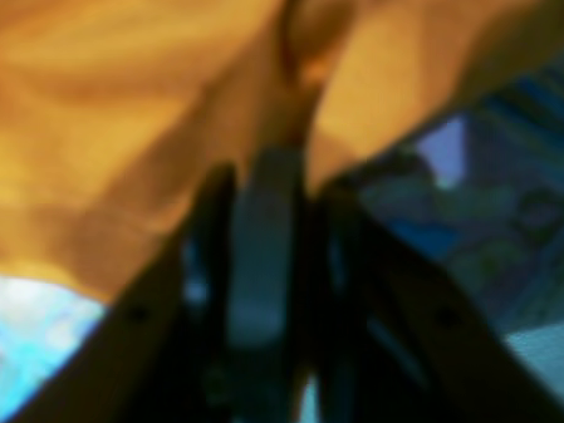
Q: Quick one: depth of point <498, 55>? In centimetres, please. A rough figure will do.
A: 11
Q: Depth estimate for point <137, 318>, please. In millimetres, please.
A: 86
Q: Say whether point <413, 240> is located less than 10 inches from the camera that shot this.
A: yes
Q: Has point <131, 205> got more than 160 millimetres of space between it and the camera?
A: no
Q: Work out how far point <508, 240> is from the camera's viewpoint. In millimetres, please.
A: 136
